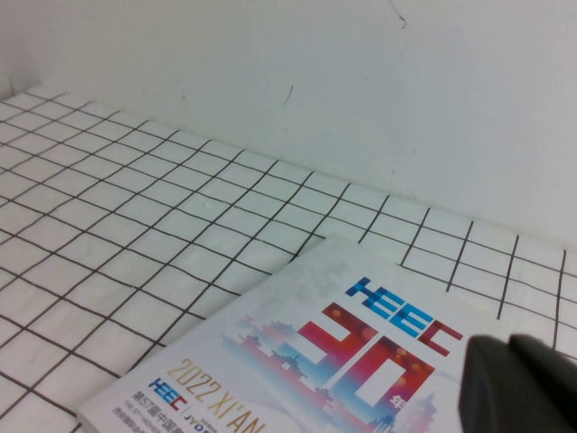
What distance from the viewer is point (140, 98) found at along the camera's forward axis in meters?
0.724

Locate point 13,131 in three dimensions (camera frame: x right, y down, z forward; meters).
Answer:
(-0.334, -0.118, 0.674)

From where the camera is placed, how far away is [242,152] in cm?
68.1

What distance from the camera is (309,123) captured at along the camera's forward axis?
62.8 centimetres

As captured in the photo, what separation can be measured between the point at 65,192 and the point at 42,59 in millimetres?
289

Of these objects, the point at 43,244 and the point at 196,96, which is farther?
the point at 196,96

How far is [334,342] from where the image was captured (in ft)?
1.395

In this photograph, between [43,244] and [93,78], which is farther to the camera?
[93,78]

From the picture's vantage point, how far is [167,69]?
678 mm

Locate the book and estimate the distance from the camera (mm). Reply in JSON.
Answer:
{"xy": [315, 362], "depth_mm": 408}

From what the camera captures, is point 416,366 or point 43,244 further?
point 43,244

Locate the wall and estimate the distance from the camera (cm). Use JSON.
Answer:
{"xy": [361, 81], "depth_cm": 57.4}

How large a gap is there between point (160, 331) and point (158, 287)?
0.170 feet

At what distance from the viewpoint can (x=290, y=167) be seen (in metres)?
0.661

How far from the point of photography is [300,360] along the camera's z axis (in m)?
0.407

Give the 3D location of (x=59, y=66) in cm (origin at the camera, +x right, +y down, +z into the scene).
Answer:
(-31.2, -22.3, 75.9)

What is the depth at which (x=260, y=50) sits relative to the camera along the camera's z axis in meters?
0.606

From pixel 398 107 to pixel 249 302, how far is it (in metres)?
0.265

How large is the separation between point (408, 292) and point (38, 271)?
324 mm
